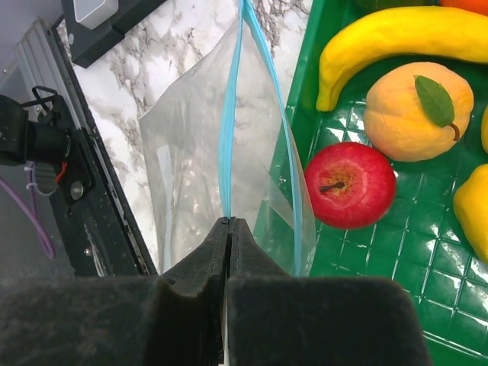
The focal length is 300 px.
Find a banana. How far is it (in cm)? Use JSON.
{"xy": [436, 30], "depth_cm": 21.9}
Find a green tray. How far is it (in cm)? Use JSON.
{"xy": [417, 247], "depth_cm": 26.9}
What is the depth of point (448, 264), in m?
0.257
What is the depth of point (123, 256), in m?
0.434
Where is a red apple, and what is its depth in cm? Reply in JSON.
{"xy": [349, 177], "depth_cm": 23.7}
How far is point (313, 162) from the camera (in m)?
0.258
